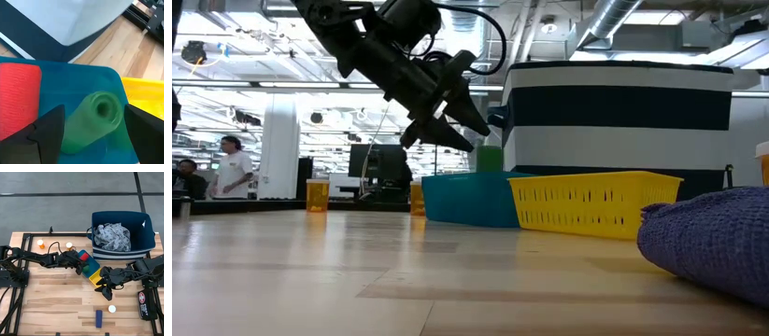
Distance from the claw tips to the green bottle at x=96, y=116 is estimated at 0.6 in.
Along the gripper's pointing direction, the red bottle at x=16, y=100 lies ahead of the fingertips by 1.4 in.
Measured against the claw, the red bottle at x=16, y=100 lies left.
